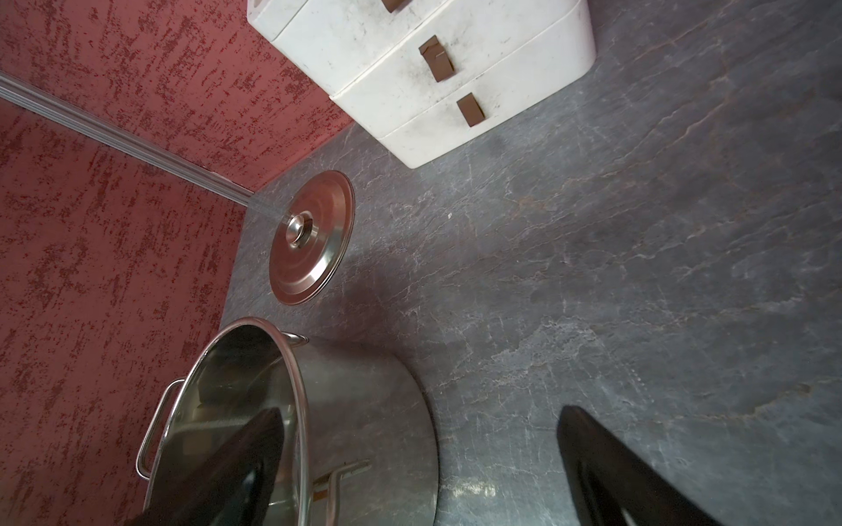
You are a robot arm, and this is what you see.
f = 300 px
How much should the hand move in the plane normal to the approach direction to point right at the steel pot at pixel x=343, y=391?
0.060 m to the left / 0.108 m down
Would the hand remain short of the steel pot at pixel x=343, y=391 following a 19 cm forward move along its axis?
No
